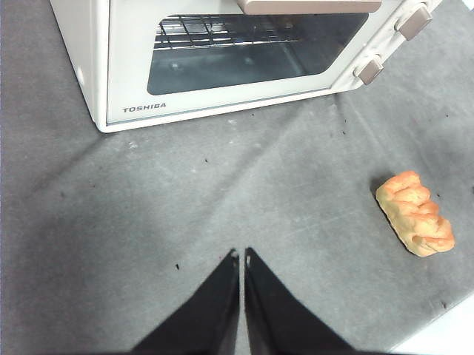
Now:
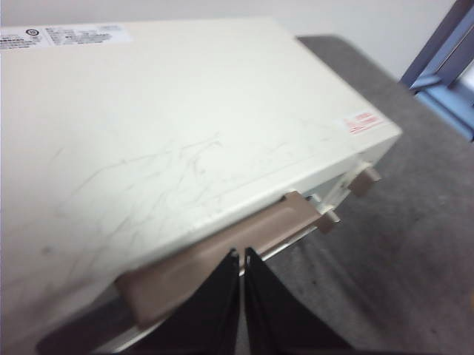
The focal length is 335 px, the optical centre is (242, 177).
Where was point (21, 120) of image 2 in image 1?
out of view
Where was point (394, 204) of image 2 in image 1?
[430, 98]
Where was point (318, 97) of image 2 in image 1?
out of view
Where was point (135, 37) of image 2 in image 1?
out of view
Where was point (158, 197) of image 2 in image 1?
out of view
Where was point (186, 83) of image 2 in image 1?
out of view
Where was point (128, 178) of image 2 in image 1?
out of view
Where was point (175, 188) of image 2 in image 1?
out of view
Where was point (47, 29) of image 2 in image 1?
out of view
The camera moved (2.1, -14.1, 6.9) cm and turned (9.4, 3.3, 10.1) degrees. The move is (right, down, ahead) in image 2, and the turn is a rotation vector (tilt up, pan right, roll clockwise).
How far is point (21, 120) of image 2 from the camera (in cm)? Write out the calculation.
Match in image 1: out of view, so can't triangulate
Depth by eye ~ 19.1 cm
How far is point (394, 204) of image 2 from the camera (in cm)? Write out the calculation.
Match in image 1: (430, 98)
Lens distortion: small
Corrected for the turn = (430, 98) rotated by (-9.4, -3.3, -10.1) degrees = (389, 128)
Disparity in y = 128 - 204 = -76 px
Pixels from centre = 128 - 177 = -49 px
Depth = (focal length * move down - pixels from centre * move ahead) / disparity = (335 * (-14.1) - (-49) * 6.9) / (-76) = (-4723.5 - (-338.1)) / (-76) = -4385.4 / (-76) = 57.7 cm
